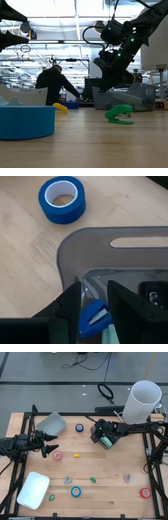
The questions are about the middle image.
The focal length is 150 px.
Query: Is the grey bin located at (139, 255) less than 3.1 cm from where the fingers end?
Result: No
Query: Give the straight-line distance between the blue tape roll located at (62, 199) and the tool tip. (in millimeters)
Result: Approx. 154 mm
